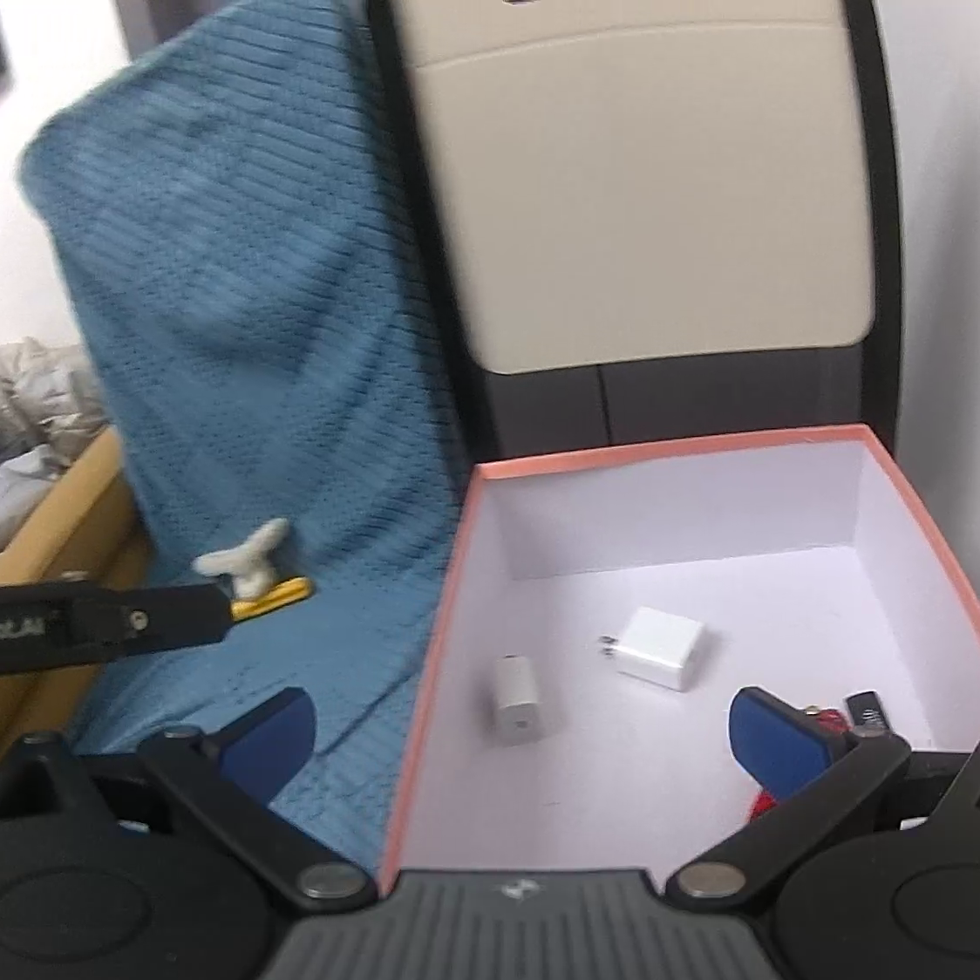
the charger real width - 59 millimeters
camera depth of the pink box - 386 millimeters
